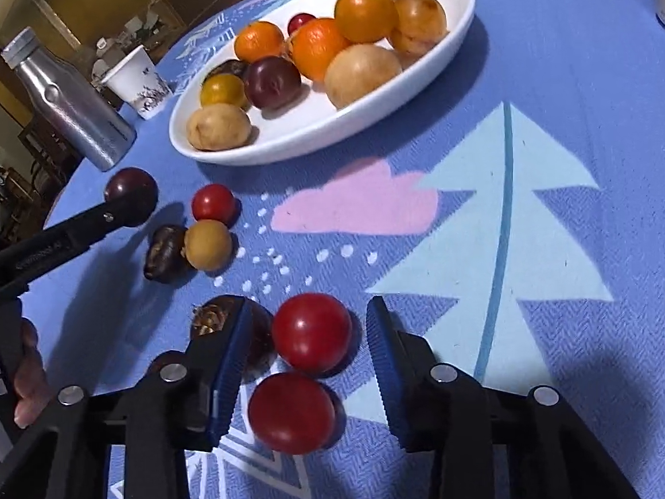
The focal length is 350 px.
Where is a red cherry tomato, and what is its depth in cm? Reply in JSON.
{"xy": [312, 341], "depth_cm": 11.7}
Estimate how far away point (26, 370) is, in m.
0.141
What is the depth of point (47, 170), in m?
1.635
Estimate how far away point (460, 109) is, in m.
0.175
